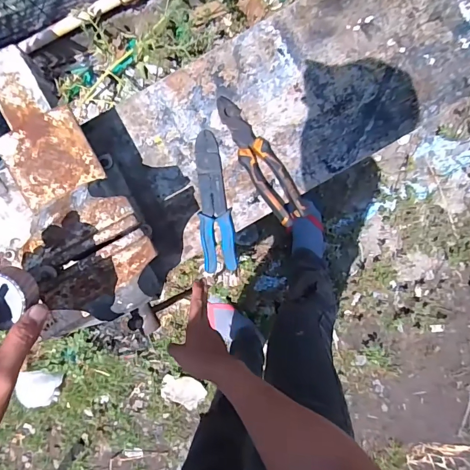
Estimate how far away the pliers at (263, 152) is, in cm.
60.8
